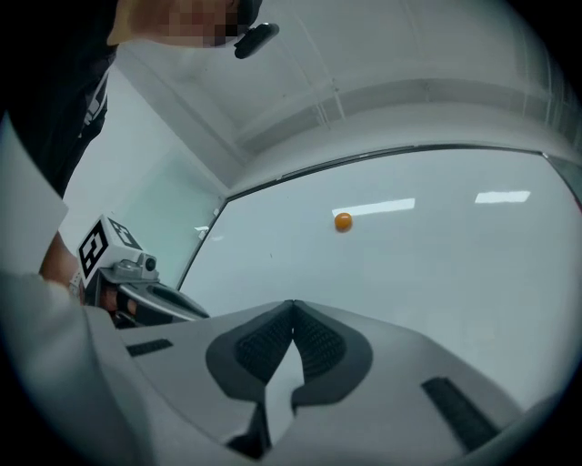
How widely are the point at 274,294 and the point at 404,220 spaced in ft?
0.77

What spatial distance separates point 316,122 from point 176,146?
1.83 meters

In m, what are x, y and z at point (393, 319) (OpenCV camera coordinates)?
(0.113, 0.098, 0.119)

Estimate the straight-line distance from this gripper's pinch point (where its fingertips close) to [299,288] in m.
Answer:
0.10

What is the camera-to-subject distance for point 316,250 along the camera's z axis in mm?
224

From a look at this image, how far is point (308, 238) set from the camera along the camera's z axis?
0.25m

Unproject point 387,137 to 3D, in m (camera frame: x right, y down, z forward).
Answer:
(0.736, -0.735, 0.819)

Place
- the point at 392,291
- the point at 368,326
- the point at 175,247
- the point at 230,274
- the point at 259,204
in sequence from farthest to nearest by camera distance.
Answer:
the point at 175,247 > the point at 259,204 > the point at 230,274 > the point at 392,291 > the point at 368,326

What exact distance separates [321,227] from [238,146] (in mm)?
2532

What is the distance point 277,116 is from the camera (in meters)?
1.54

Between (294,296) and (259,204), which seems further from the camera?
(259,204)

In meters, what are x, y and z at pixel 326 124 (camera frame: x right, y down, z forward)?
(0.397, -1.277, 1.356)

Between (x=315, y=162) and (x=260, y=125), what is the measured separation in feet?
4.41

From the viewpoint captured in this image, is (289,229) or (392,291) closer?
(392,291)

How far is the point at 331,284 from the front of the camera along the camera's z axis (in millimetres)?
181

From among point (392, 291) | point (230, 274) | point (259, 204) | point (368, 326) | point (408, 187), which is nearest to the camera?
point (368, 326)

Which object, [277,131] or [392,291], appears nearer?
[392,291]

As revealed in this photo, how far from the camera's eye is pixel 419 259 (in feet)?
0.45

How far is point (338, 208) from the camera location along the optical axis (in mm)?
249

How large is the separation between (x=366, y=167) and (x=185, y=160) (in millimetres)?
1869

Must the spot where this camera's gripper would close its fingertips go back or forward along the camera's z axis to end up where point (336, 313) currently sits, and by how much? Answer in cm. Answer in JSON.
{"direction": "back", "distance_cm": 2.6}

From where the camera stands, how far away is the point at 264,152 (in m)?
2.13

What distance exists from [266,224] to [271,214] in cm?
3.2

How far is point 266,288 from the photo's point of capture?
0.755 feet

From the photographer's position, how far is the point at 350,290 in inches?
6.43

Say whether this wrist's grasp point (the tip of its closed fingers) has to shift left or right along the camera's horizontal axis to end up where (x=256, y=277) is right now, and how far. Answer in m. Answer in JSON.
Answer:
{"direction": "left", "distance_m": 0.064}

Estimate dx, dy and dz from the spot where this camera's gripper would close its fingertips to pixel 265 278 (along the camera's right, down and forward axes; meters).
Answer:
(-0.044, 0.032, 0.139)
